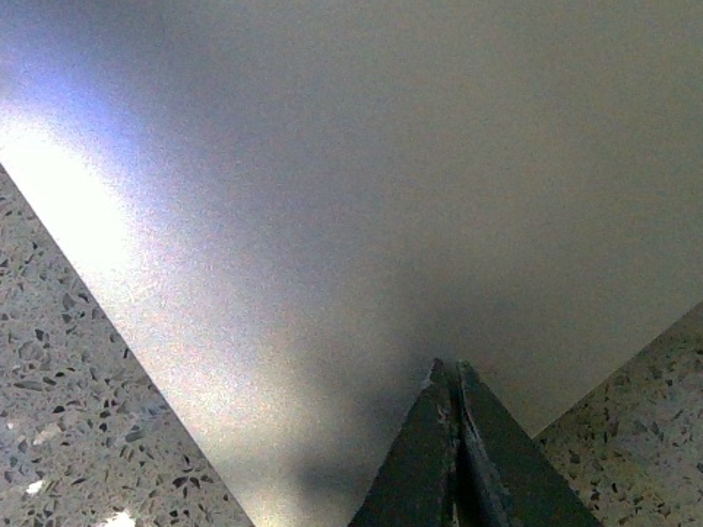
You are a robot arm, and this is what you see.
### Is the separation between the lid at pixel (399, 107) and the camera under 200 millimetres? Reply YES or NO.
YES

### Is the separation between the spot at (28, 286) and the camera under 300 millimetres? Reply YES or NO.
YES

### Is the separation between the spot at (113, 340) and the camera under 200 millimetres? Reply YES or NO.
YES

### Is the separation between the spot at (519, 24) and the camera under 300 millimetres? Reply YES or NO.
YES

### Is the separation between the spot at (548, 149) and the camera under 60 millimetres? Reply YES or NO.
NO

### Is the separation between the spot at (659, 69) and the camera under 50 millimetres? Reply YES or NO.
NO

